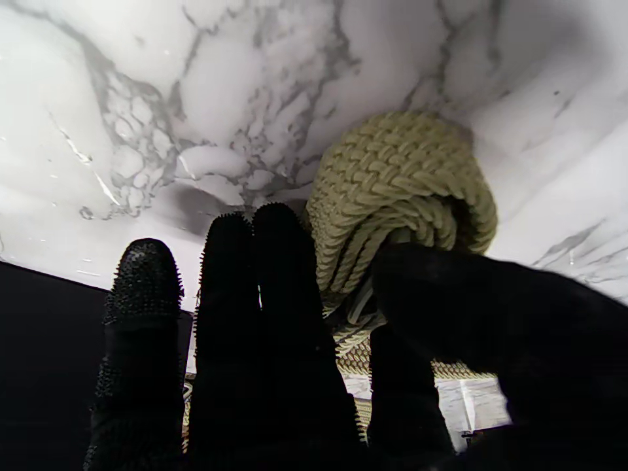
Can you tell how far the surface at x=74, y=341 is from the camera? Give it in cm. 16.6 centimeters
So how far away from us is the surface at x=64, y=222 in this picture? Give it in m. 0.139 meters
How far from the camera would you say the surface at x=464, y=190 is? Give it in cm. 9.5 centimeters
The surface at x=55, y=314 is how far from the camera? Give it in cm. 16.5 centimeters
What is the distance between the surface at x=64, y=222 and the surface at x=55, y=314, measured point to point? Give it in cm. 5.5 centimeters
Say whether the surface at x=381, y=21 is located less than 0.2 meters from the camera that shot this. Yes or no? yes
